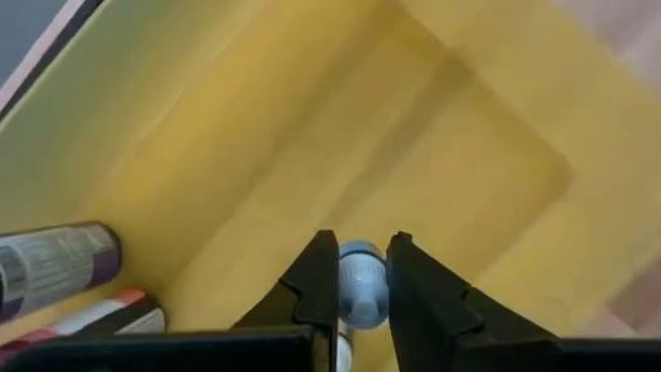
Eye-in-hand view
(1) depth check: the small food coloring bottle @ (359, 290) vs point (283, 10), which is farther
Solution: Point (283, 10) lies farther out.
(2) What distance separates the tray @ (203, 195) from the camera in mm?
Solution: Maybe 210 millimetres.
(3) Could you estimate how far point (562, 134) is from the camera in mm?
Solution: I'd estimate 187 millimetres.
(4) Looking at this photo, is point (66, 19) farther from the camera than point (646, 104)?
Solution: Yes
(5) Give the depth of point (328, 94) relative to the camera. (in mm)
Solution: Its depth is about 200 millimetres.
(6) Distance of point (155, 254) from the lens in mm?
Solution: Maybe 213 millimetres.
(7) What's the distance between point (66, 19) and the tray @ (203, 195) in mm?
Solution: Looks like 116 millimetres.
